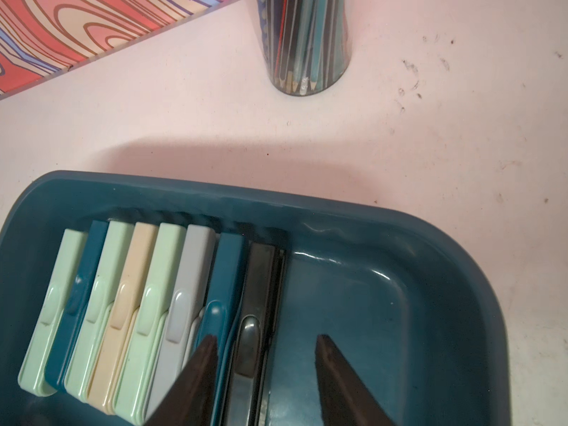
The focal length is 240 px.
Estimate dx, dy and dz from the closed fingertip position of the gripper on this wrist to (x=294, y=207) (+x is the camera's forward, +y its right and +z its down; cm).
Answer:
(5.0, 1.2, -5.3)

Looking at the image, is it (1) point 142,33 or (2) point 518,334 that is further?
(1) point 142,33

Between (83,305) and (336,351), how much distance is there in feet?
0.74

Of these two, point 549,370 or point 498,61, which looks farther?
point 498,61

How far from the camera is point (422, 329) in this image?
174 millimetres

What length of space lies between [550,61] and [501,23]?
0.159ft

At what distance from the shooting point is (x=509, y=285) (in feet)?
0.56

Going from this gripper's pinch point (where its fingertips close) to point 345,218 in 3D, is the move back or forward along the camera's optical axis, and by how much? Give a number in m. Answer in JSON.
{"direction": "forward", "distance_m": 0.046}

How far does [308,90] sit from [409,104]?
8.9 cm

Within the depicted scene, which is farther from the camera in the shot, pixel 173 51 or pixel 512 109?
pixel 173 51

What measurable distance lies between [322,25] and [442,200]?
15.4cm

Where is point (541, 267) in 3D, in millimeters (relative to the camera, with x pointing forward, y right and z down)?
(171, 169, 33)

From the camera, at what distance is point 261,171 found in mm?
228

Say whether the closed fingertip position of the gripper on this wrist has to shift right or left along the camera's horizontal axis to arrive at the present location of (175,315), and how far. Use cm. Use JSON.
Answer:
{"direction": "left", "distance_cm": 7.5}

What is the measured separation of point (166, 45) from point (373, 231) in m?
0.34

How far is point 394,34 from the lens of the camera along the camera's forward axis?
234 millimetres

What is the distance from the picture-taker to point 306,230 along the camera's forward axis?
171 millimetres

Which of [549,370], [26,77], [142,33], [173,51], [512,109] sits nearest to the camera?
[549,370]

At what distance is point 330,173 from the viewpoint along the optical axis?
21.4cm

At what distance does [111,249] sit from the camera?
0.20 metres

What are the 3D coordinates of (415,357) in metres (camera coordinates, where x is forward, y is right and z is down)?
(0.172, 0.089, 0.093)

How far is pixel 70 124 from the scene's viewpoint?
0.30 meters

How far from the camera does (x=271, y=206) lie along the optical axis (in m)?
0.15

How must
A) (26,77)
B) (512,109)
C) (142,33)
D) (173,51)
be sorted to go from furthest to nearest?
1. (26,77)
2. (142,33)
3. (173,51)
4. (512,109)

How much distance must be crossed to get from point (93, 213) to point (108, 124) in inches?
5.23

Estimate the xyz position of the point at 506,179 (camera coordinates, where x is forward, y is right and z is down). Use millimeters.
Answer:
(187, 161, -23)

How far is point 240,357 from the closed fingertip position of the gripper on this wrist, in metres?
0.08
